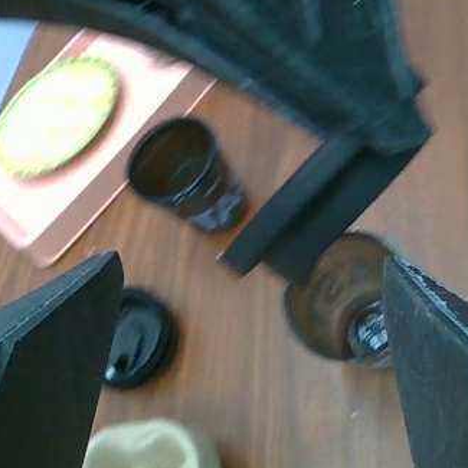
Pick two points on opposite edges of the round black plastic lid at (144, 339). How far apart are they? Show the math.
Physical span ≈ 7.6 cm
Edge pixels: (135, 386), (153, 296)
Span in the image = √((153 − 135)² + (386 − 296)²) = 92 px
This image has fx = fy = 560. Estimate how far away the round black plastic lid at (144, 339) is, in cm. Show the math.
Distance = focal length × physical span / span in the image = 560 × 7.6 / 92 = 46.3 cm
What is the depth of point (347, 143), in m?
0.148
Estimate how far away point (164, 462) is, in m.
0.406
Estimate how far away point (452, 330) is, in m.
0.094
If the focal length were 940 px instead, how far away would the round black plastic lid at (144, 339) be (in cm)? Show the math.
Distance = focal length × physical span / span in the image = 940 × 7.6 / 92 = 77.7 cm
